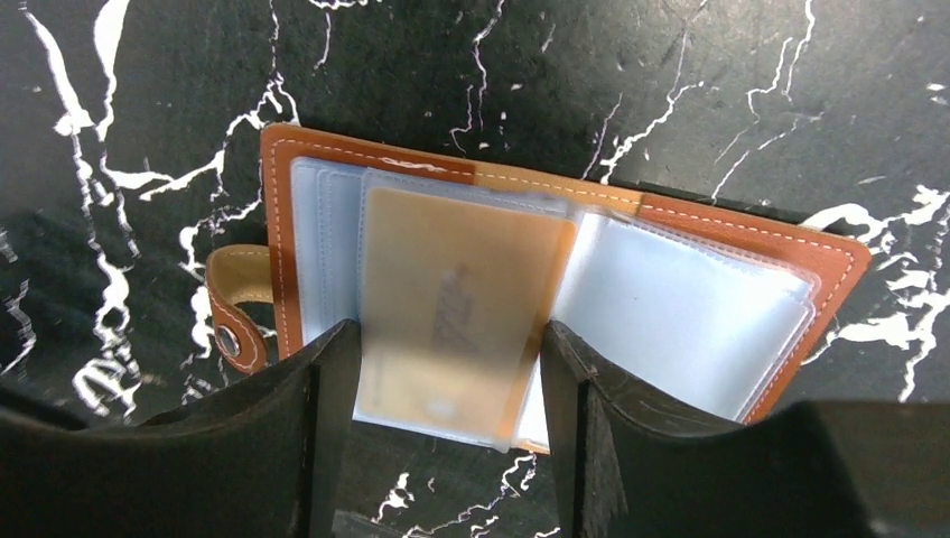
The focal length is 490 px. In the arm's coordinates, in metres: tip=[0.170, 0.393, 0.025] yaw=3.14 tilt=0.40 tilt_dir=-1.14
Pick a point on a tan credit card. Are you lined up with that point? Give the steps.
Tan credit card: pixel (463, 258)
Where the gripper would land: (450, 331)
Error right in the image ≈ 0.005 m
Error up in the image ≈ 0.029 m
Image right, in the arm's axes = (cos(yaw), sin(yaw)) = (cos(3.14), sin(3.14)) = (-1.000, 0.002)
Image up, in the arm's axes = (-sin(yaw), cos(yaw)) = (-0.002, -1.000)
Move = error right × image right + error up × image up = 0.005 × (-1.000, 0.002) + 0.029 × (-0.002, -1.000) = (-0.005, -0.029) m
Target = tip + move = (0.170, 0.393) + (-0.005, -0.029) = (0.165, 0.364) m
Distance to move = √((-0.005)² + (-0.029)²) = 0.029 m
Lined up (within 0.02 m)? 0.029 ≥ 0.02, so no
